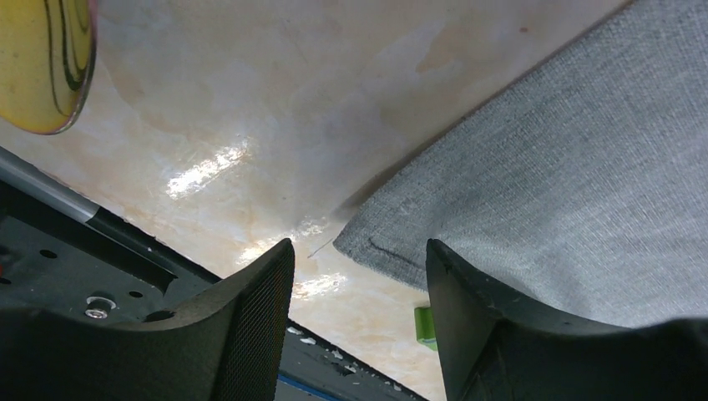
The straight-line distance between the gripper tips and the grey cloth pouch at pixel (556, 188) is 7.8 cm.
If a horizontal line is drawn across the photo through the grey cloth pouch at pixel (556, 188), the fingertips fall below it.
